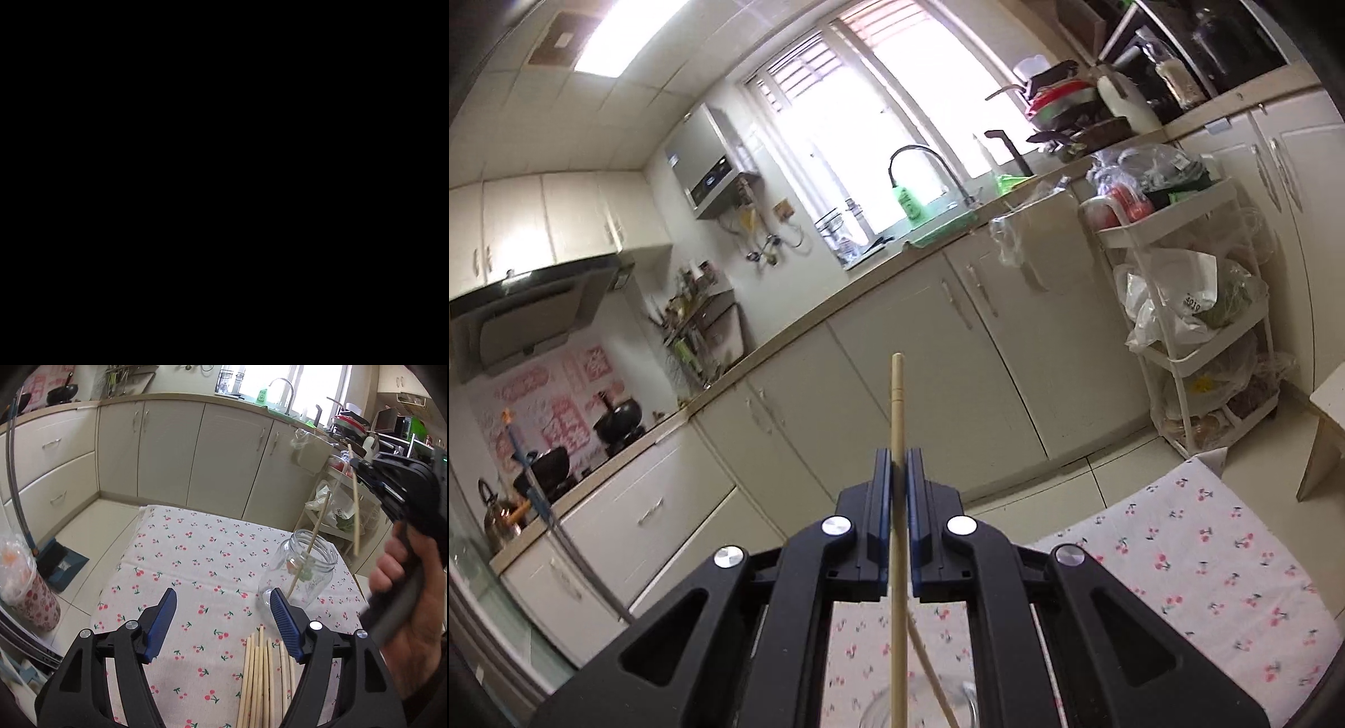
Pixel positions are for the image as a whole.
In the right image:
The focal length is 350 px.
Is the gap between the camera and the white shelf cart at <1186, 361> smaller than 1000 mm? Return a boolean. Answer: true
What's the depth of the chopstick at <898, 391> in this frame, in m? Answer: 0.159 m
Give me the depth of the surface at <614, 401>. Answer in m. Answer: 1.316 m
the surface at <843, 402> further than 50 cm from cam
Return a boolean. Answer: true
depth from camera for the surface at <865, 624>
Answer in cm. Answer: 31.7 cm
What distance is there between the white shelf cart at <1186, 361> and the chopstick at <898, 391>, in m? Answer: 0.672 m
